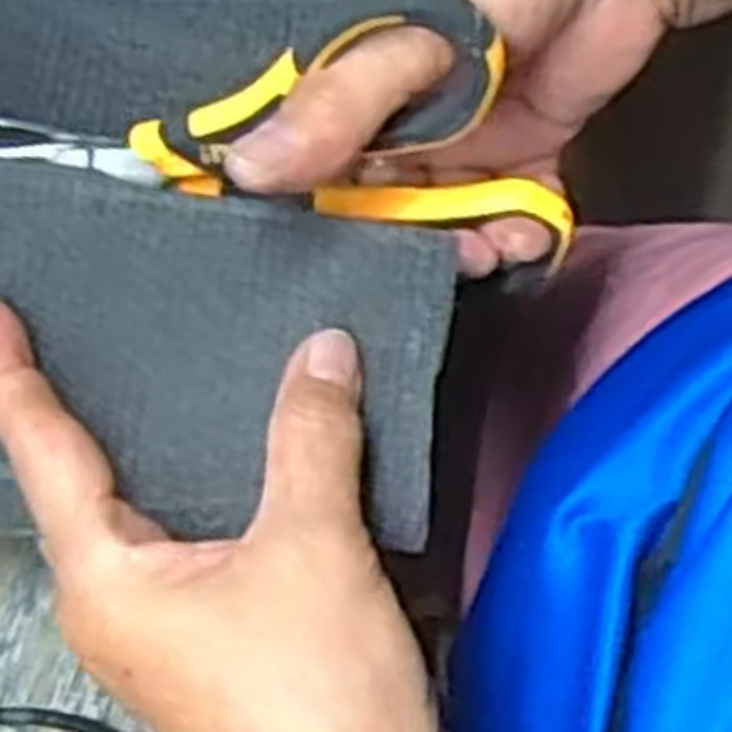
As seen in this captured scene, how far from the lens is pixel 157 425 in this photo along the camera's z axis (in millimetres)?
338

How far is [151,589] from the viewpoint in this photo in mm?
296

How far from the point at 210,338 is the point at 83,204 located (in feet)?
0.162

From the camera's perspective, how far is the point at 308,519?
0.297m

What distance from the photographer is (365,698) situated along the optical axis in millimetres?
282

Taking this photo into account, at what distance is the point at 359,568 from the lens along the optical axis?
0.295 meters

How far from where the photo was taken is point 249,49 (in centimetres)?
42.1

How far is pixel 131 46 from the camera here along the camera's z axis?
420 mm

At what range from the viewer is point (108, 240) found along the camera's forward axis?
0.353 metres

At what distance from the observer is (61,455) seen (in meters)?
0.315

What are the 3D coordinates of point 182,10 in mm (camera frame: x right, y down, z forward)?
(-56, -108, 425)

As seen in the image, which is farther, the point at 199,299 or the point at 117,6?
the point at 117,6

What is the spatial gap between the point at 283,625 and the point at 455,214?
0.416 ft

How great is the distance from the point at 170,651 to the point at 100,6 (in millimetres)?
216

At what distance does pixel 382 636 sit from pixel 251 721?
3.1 cm

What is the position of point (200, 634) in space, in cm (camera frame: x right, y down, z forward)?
(-3.3, 5.4, 28.9)

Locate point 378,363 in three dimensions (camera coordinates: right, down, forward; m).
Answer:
(0.003, -0.001, 0.337)

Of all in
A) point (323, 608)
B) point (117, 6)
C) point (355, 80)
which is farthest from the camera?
point (117, 6)

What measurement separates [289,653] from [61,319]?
0.112 metres

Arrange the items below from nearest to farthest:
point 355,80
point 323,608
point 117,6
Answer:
point 323,608 < point 355,80 < point 117,6

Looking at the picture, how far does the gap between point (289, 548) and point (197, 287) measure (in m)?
0.082

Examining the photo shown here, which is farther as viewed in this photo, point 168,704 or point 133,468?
point 133,468
